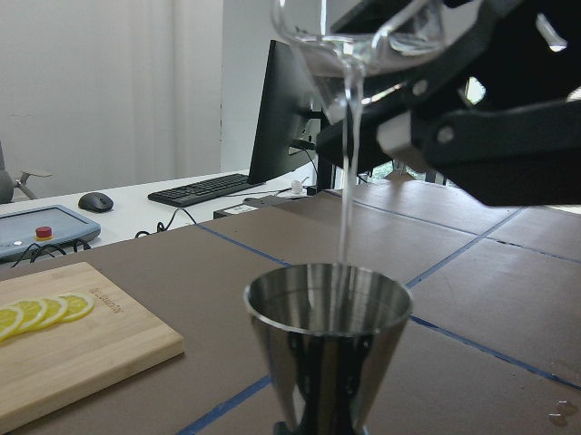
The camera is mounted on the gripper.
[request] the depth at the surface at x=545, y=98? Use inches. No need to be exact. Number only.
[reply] 5
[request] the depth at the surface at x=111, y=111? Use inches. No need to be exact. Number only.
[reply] 102
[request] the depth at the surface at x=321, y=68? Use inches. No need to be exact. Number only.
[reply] 5
